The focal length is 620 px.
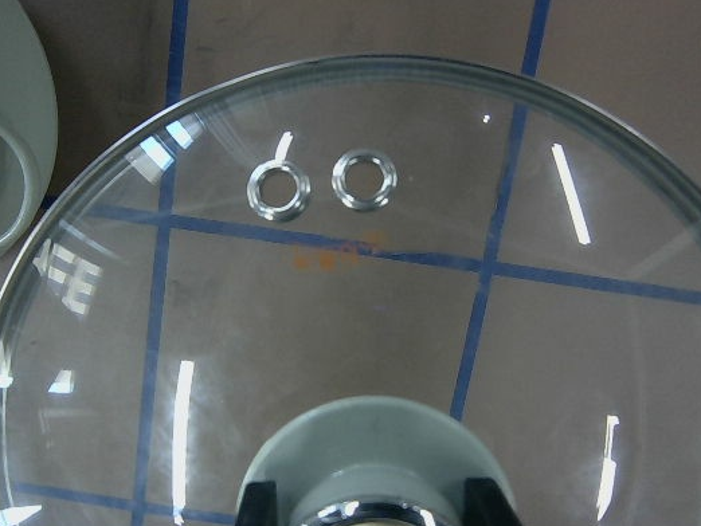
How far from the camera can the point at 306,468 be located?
0.474 feet

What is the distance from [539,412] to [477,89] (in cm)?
29.8

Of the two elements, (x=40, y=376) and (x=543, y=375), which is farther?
(x=543, y=375)

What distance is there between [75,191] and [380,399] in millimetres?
97

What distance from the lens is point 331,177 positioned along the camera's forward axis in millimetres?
213

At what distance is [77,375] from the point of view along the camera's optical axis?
0.650ft

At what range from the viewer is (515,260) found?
1.359ft

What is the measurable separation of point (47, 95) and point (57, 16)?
68 mm

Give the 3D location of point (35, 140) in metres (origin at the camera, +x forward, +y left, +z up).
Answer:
(0.367, 0.189, 0.074)

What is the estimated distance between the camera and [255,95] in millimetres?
165

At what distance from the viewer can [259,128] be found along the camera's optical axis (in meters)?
0.177

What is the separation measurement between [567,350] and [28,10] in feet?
1.391

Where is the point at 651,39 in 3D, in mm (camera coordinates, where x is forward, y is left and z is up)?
(427, -202, 150)

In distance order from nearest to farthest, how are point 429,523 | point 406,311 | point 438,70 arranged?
1. point 429,523
2. point 438,70
3. point 406,311

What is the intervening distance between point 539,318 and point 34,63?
0.362m

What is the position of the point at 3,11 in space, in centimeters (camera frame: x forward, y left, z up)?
(35.6, 20.2, 14.7)

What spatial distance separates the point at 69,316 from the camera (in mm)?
188

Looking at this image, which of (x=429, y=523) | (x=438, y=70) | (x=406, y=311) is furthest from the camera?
(x=406, y=311)

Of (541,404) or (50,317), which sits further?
(541,404)

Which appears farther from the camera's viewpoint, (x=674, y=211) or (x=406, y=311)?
(x=406, y=311)

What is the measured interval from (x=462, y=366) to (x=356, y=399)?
1.076ft

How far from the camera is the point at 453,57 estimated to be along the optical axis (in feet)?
1.402

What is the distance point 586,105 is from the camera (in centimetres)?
16.1
